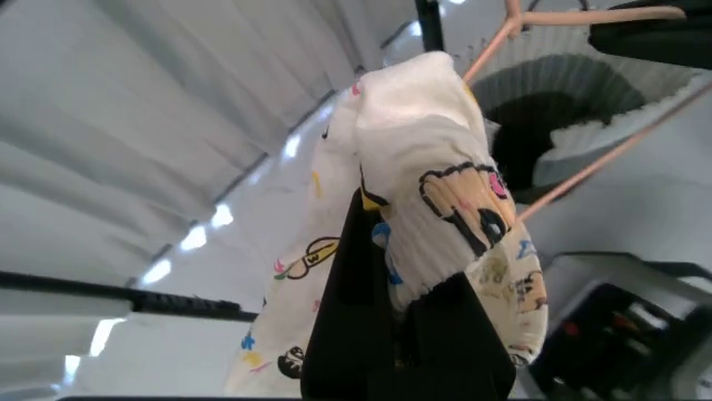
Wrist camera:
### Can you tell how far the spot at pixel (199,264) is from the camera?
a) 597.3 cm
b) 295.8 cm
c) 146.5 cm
c

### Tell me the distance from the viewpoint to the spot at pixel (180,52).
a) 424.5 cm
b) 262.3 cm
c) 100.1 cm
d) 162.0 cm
c

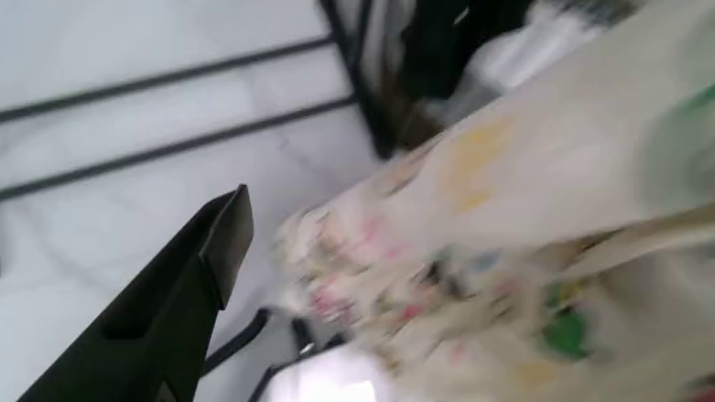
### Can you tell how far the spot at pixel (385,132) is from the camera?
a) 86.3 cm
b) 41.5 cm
a

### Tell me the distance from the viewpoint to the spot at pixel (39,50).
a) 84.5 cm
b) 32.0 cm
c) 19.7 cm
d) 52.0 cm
a

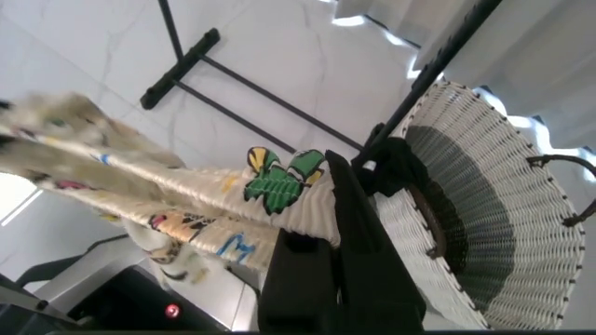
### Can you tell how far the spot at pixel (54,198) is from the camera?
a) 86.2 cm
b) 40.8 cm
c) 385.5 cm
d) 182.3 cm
a

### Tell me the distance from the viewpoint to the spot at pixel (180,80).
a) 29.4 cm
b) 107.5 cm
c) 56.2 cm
b

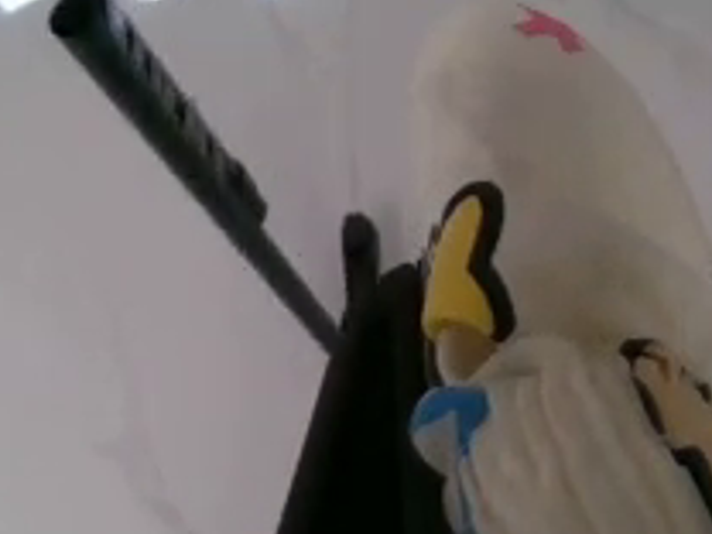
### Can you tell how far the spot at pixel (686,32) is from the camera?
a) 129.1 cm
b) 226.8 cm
a

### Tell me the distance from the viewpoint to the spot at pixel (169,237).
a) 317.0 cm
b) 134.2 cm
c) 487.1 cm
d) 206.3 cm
b

